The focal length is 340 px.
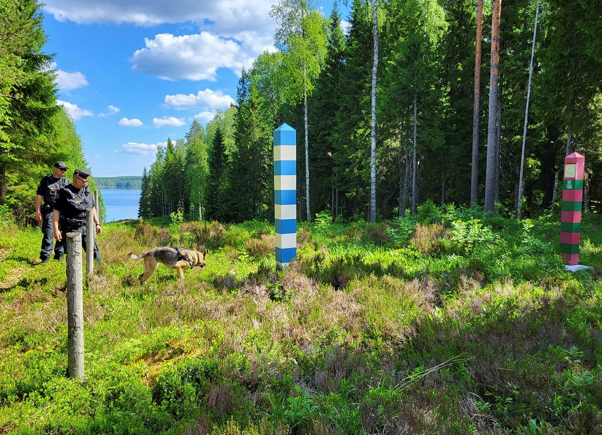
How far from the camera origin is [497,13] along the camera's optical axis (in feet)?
45.7

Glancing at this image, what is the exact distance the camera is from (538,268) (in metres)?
5.95

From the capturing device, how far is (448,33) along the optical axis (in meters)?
21.8

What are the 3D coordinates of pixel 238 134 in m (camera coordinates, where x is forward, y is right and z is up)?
(34.41, -6.41, 8.50)

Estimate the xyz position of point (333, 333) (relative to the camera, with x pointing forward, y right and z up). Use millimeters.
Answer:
(3805, 370, -1310)

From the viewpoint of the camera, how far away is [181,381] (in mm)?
2941

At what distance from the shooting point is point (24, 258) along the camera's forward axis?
27.3 feet

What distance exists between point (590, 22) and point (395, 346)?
13.3 metres

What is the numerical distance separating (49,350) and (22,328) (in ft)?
2.69

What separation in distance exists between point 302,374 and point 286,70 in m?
26.5

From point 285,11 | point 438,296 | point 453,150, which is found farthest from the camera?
point 285,11

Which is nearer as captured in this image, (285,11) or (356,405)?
(356,405)

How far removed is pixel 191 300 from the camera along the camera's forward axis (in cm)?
472

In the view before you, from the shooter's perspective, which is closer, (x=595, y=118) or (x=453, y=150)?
(x=595, y=118)

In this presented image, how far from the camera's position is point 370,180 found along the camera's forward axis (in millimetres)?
21078

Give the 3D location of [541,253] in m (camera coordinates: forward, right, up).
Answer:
(7.31, 5.21, -0.79)

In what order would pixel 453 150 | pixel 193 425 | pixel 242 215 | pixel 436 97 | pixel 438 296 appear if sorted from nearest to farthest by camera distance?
pixel 193 425, pixel 438 296, pixel 436 97, pixel 453 150, pixel 242 215

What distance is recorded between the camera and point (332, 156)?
24828 millimetres

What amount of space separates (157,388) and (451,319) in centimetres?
311

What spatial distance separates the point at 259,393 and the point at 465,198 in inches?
940

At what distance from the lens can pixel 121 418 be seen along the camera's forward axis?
99.0 inches

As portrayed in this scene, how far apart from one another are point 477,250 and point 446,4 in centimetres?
2631

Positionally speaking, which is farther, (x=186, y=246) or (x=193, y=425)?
(x=186, y=246)
